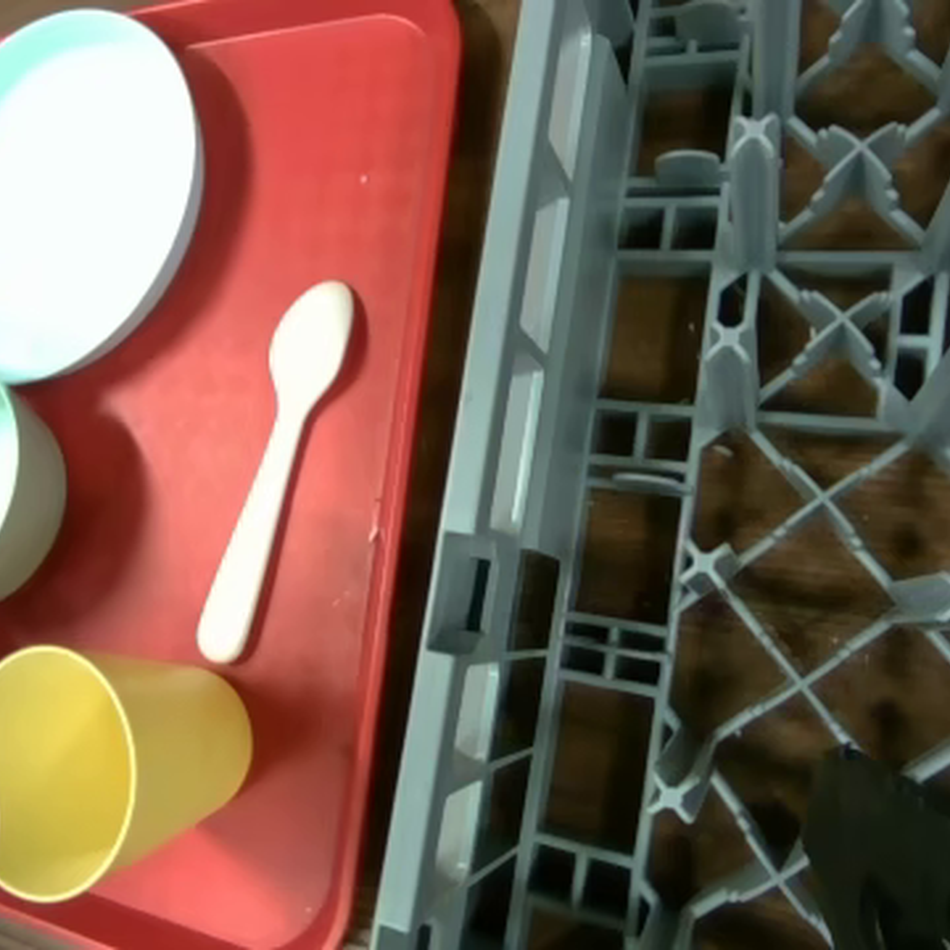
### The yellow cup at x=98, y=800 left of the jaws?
yes

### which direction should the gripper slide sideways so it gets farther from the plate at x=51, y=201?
right

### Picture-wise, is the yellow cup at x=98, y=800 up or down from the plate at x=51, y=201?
down

